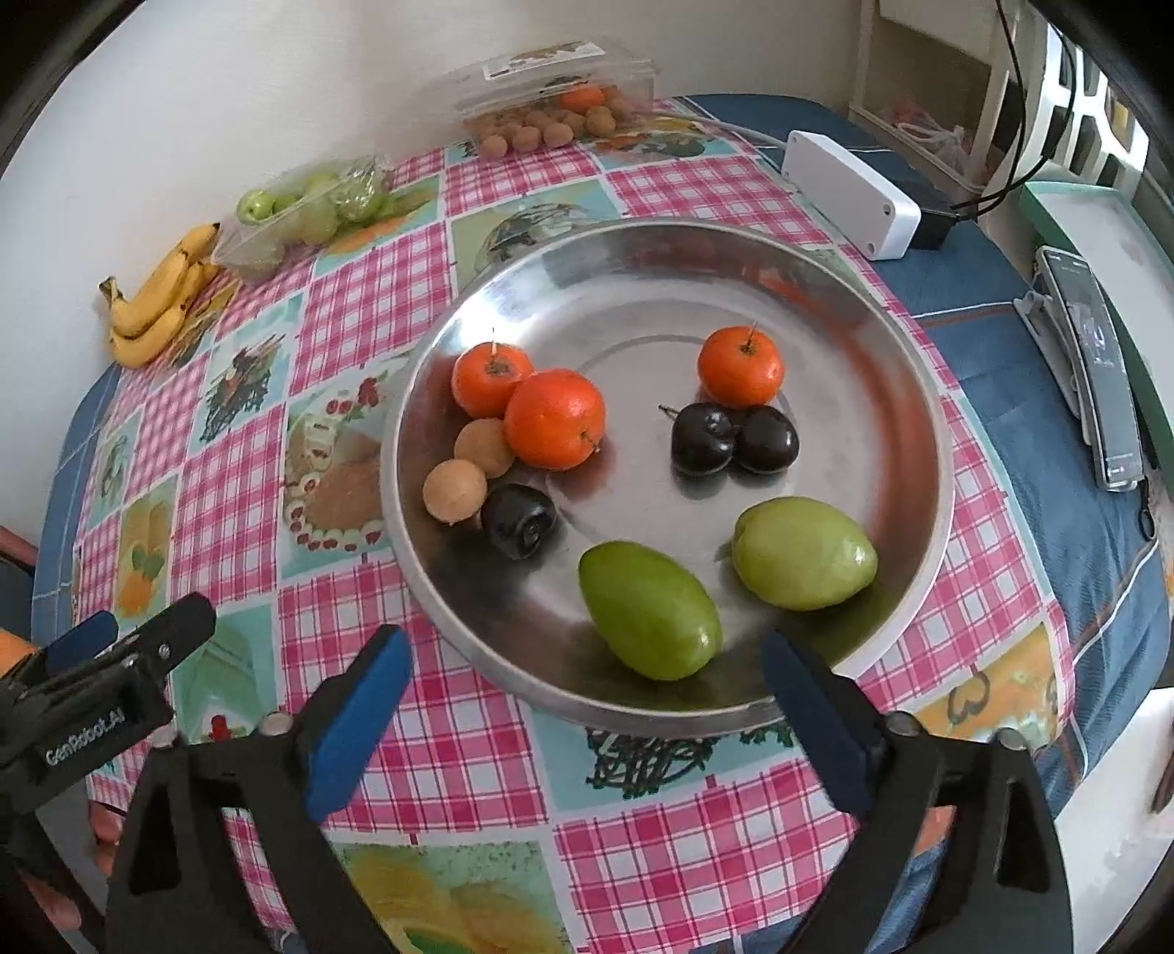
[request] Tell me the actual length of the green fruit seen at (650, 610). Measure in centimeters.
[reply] 5.1cm
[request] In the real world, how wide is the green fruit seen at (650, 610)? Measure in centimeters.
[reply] 3.5cm
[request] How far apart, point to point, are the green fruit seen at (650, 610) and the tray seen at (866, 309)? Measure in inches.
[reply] 6.6in
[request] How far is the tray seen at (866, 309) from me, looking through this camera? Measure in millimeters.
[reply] 163mm
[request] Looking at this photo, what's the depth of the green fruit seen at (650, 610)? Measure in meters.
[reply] 0.132m
